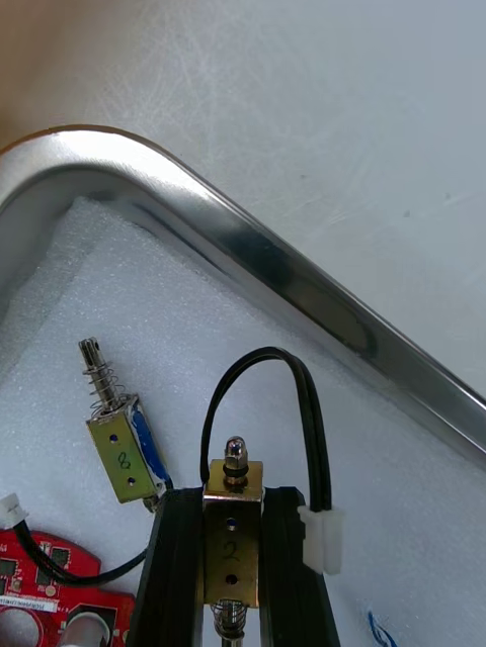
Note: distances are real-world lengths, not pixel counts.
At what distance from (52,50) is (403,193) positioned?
122 mm

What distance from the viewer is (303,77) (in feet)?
0.414

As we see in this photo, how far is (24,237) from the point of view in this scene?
0.115 meters

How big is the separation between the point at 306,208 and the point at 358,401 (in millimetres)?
69

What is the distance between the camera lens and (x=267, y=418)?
0.140 metres

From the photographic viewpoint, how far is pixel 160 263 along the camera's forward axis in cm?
13.2

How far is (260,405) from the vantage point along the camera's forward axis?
0.139 metres

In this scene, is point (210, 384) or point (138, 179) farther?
point (210, 384)

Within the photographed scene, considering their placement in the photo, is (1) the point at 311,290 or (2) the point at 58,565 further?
(2) the point at 58,565

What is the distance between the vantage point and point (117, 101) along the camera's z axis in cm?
12.7

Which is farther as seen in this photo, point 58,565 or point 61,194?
point 58,565

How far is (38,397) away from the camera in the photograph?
0.453ft

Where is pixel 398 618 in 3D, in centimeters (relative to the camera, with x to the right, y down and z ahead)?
(6.3, 11.7, 15.1)

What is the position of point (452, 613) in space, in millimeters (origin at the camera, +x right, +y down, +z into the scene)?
(84, 115, 151)

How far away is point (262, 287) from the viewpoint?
0.109 meters

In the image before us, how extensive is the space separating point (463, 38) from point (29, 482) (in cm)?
20.9

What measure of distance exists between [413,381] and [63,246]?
0.379 feet

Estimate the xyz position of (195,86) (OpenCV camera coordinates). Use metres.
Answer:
(-0.012, -0.073, 0.126)

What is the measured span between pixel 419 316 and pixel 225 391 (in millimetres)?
72

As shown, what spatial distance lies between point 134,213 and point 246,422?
0.080m

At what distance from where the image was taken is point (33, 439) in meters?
0.140
